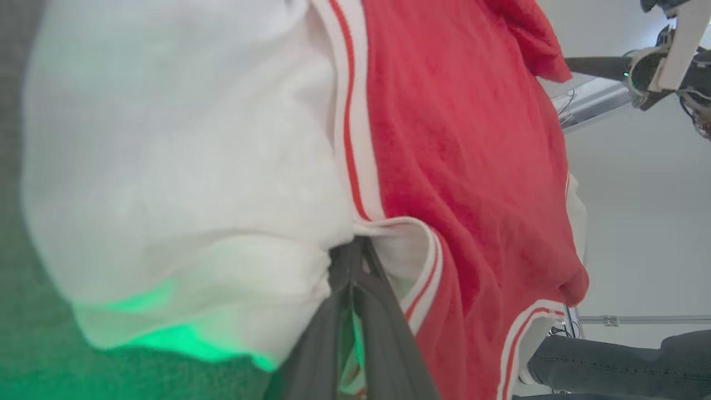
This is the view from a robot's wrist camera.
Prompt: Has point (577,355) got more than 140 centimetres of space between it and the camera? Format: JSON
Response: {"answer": false}

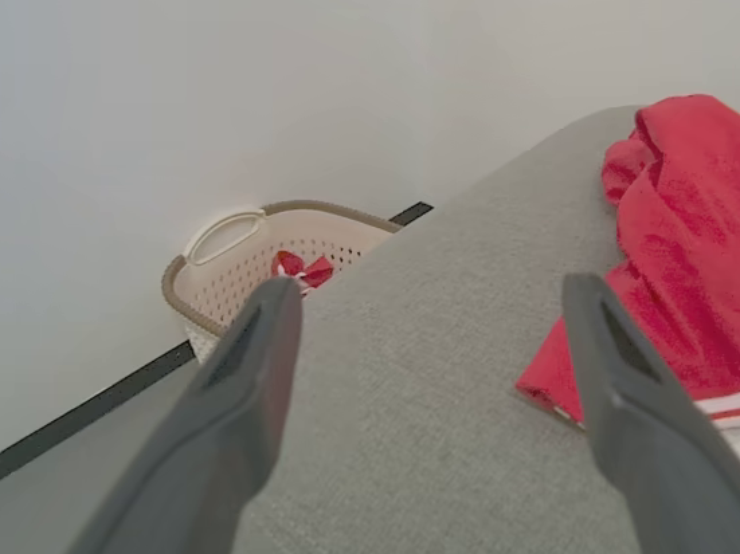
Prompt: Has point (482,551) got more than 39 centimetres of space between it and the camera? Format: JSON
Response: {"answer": false}

